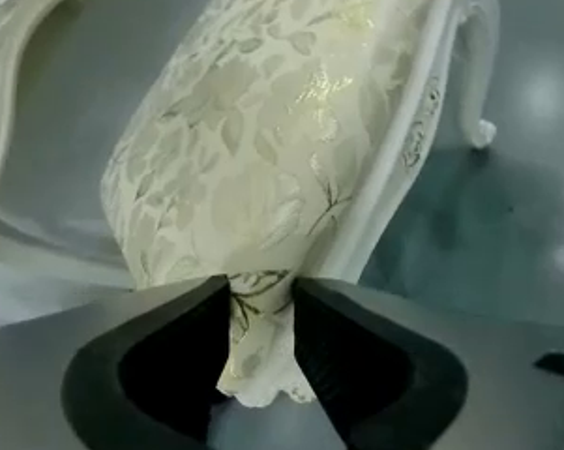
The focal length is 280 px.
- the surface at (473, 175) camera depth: 44.3 cm
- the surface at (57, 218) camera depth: 53.1 cm
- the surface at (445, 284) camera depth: 44.0 cm
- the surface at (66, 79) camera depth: 44.0 cm
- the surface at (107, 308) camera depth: 7.2 cm
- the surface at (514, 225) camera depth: 39.7 cm
